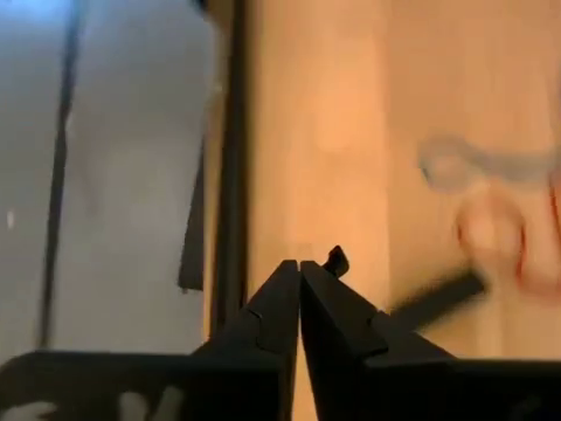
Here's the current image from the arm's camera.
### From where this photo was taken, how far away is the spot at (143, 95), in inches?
roughly 46.3 in

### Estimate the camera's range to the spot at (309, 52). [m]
roughly 0.291 m

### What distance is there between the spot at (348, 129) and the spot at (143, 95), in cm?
roughly 107.2 cm

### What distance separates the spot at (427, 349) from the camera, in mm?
roughly 62 mm

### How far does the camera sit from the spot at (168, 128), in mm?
roughly 1122 mm

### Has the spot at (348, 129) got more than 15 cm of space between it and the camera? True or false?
true

